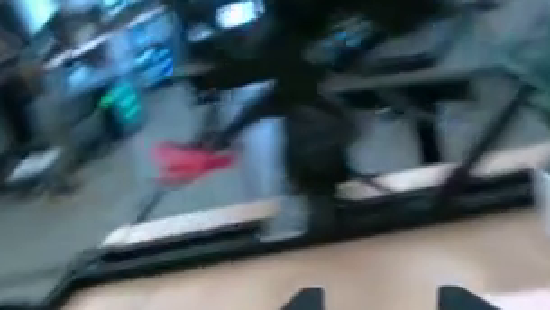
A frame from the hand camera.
[request] dist the surface at [132, 175] to the surface at [125, 220]?
[reply] around 86 cm
[request] How far does the surface at [132, 175] lie from the point of view of this shot?
[reply] around 424 cm
[request] Please report the distance between the lens and the surface at [17, 110].
[reply] around 461 cm
[request] Check whether the distance from the camera to the surface at [125, 220] is below 900 cm.
[reply] yes
[request] How far away does the surface at [17, 191] sit from the point where this was shot?
[reply] around 446 cm
[request] How far back from the lens is the surface at [475, 164]?
[reply] around 66 cm
[request] The surface at [475, 164] to the surface at [448, 190], how far?
[reply] around 4 cm
